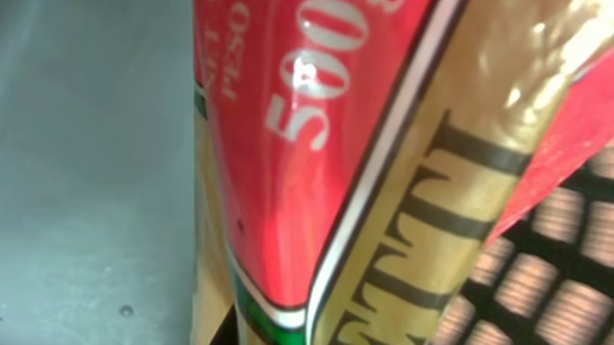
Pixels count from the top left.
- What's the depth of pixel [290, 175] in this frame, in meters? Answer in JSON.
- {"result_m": 0.059}
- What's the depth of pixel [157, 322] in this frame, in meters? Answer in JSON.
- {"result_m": 0.248}
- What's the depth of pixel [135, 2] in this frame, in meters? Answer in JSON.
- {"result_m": 0.202}
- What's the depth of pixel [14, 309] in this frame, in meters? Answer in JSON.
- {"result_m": 0.230}
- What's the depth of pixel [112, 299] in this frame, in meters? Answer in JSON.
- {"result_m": 0.240}
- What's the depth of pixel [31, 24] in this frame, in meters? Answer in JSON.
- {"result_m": 0.196}
